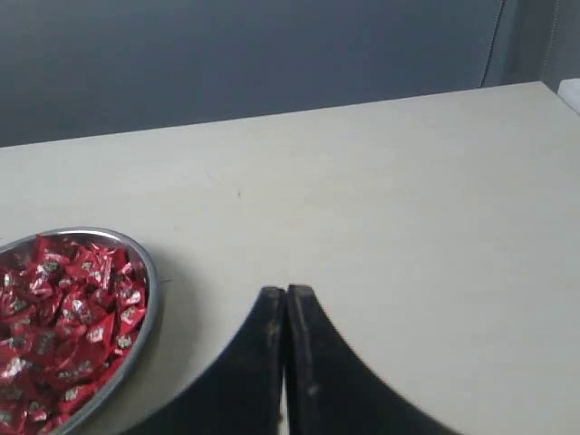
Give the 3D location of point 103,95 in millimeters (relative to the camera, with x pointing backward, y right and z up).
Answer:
(-881, -362, 202)

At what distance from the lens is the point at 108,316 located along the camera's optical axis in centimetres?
40.3

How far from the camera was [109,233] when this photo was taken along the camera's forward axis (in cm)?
45.3

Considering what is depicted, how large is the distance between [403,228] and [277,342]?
39.5 cm

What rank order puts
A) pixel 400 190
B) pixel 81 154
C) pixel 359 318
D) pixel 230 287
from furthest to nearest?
pixel 81 154, pixel 400 190, pixel 230 287, pixel 359 318

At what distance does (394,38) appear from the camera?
2.924ft

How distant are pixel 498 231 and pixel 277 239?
0.222 metres

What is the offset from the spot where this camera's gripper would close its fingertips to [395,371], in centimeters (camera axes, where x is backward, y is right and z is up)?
(-23.3, 8.4, -10.3)

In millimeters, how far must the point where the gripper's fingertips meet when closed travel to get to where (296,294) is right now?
14

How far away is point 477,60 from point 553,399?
2.598 ft

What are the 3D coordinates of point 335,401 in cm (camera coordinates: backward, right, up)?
(-6.6, 0.7, -3.0)

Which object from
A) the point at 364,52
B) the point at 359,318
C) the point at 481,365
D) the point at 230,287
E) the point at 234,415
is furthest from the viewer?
the point at 364,52

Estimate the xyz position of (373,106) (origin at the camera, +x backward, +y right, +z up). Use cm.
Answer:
(-64.8, 12.3, 13.4)

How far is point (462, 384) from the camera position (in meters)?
0.340

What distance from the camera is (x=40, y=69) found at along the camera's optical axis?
32.74 inches

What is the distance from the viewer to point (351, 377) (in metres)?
0.074

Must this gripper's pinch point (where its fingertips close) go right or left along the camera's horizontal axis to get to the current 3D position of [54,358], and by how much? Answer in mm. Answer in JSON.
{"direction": "left", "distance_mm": 187}

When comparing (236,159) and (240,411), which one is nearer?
(240,411)

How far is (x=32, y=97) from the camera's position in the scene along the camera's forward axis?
861 millimetres

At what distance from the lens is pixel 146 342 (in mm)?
398

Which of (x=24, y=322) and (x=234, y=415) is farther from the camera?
(x=24, y=322)

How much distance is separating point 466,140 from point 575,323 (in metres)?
0.264

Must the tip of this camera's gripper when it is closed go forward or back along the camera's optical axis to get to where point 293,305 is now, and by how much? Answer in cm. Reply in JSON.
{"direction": "back", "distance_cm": 1.8}

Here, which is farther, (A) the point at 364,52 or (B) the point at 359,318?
(A) the point at 364,52

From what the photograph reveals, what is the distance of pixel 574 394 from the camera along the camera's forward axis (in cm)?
32.6

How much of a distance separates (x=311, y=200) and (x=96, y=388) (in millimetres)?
279

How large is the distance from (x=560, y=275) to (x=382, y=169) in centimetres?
21.4
